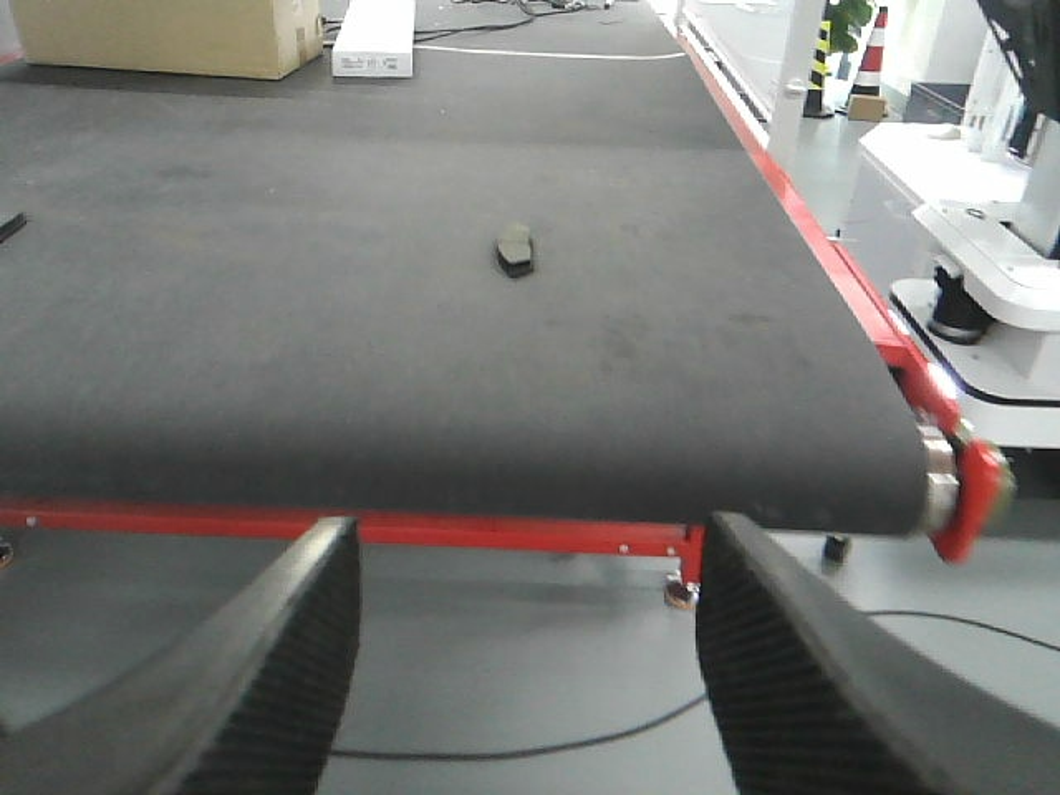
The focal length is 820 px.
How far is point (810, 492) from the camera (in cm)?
57.0
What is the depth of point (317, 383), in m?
0.622
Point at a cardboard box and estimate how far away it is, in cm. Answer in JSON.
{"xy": [259, 40], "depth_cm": 137.4}
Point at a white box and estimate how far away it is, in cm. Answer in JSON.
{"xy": [373, 45], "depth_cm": 145.9}
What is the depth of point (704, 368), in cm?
64.6
